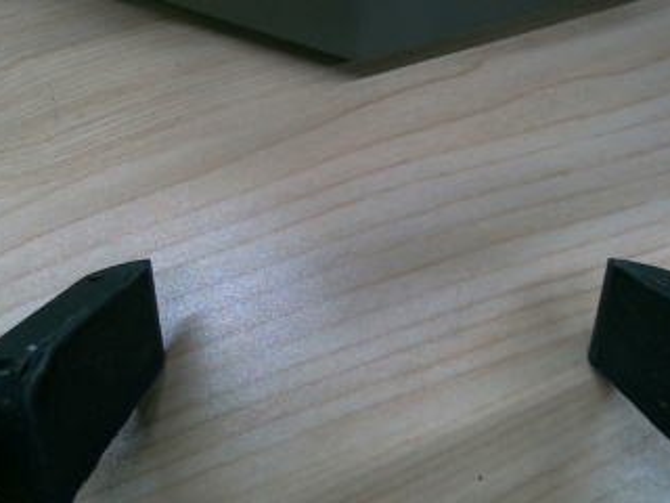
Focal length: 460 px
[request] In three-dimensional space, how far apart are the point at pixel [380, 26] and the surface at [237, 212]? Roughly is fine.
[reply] From the point at pixel [380, 26] to the surface at [237, 212] it is 8 centimetres.
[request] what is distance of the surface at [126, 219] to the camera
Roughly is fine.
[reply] The camera is separated from the surface at [126, 219] by 14 centimetres.
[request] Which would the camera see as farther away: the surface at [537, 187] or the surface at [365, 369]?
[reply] When the surface at [537, 187] and the surface at [365, 369] are compared by camera distance, the farther is the surface at [537, 187].
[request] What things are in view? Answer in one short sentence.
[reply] There are two black gripper fingers, a light wood-grain surface and part of a dark, angular object.
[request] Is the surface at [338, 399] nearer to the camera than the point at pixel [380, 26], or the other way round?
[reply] From the camera's viewpoint, the closer of the point at pixel [380, 26] and the surface at [338, 399] is the surface at [338, 399].
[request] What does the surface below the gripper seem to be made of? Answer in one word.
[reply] Wood
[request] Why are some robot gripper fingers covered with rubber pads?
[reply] Rubber adds friction, so held objects are less likely to slip.
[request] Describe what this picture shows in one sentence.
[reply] Two black gripper fingers are held apart over a pale wood-grain surface, with the corner of a dark grey-green object at the top edge.
